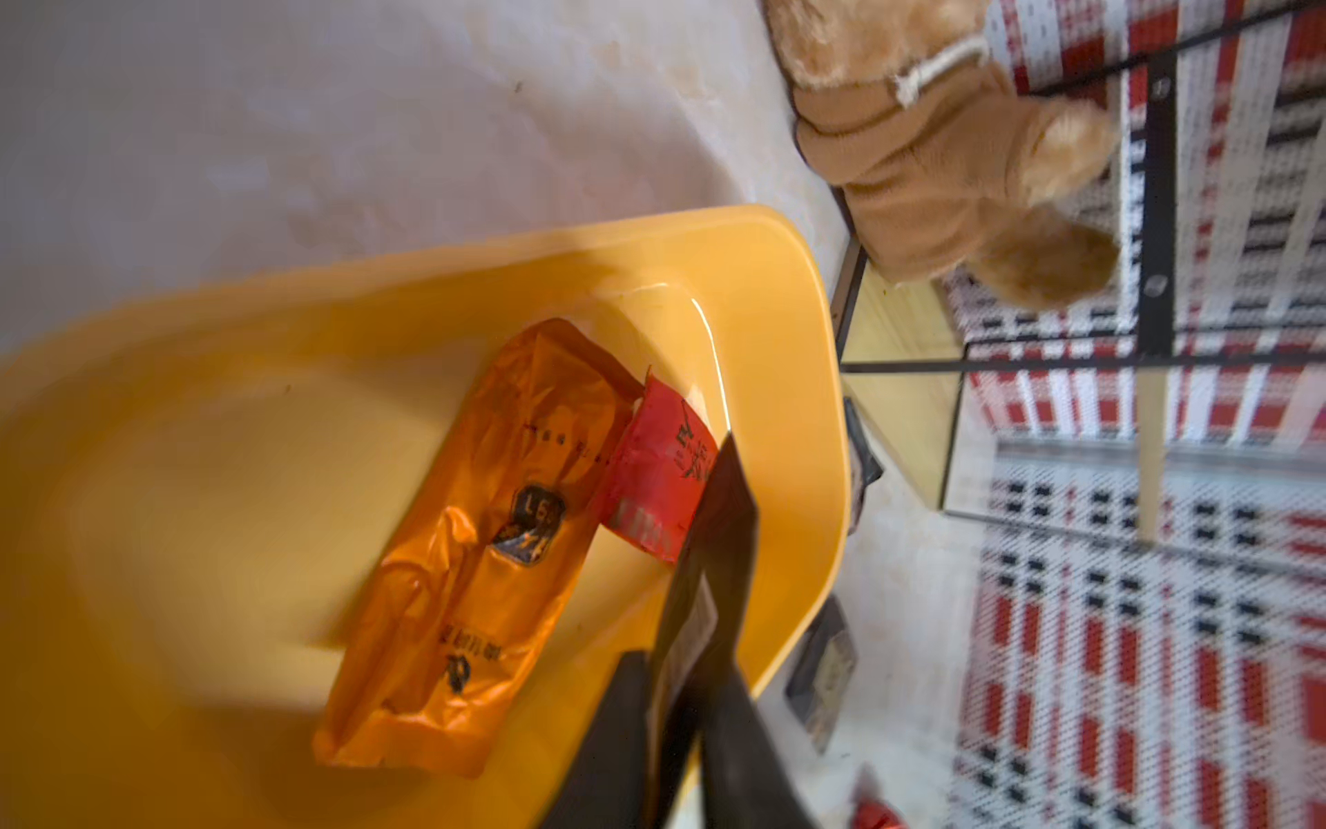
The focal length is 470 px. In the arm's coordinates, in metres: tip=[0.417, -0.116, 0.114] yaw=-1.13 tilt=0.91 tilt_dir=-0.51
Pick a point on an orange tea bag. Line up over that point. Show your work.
Orange tea bag: at (476, 574)
Going straight down, the gripper lands at: (496, 580)
Error right in the image ≈ -0.005 m
Error up in the image ≈ 0.003 m
Image right, in the arm's axes = (cos(yaw), sin(yaw)) = (cos(-1.13), sin(-1.13)) = (0.427, -0.904)
Image up, in the arm's axes = (-sin(yaw), cos(yaw)) = (0.904, 0.427)
Move = error right · image right + error up · image up = -0.005 · (0.427, -0.904) + 0.003 · (0.904, 0.427) = (0.001, 0.006) m
Goal = tip + move = (0.417, -0.116) + (0.001, 0.006) = (0.418, -0.110) m
Length of the move = √(0.001² + 0.006²) = 0.006 m
Lined up to begin with (within 0.02 m)? 0.006 < 0.02, so yes
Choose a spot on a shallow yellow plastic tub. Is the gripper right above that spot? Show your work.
Shallow yellow plastic tub: at (223, 430)
Going straight down, the gripper lands at: (496, 580)
Error right in the image ≈ -0.062 m
Error up in the image ≈ 0.046 m
Image right, in the arm's axes = (cos(yaw), sin(yaw)) = (cos(-1.13), sin(-1.13)) = (0.427, -0.904)
Image up, in the arm's axes = (-sin(yaw), cos(yaw)) = (0.904, 0.427)
Move = error right · image right + error up · image up = -0.062 · (0.427, -0.904) + 0.046 · (0.904, 0.427) = (0.015, 0.076) m
Goal = tip + move = (0.417, -0.116) + (0.015, 0.076) = (0.432, -0.040) m
Length of the move = √(0.015² + 0.076²) = 0.077 m
Lined up (within 0.02 m)? 0.077 ≥ 0.02, so no
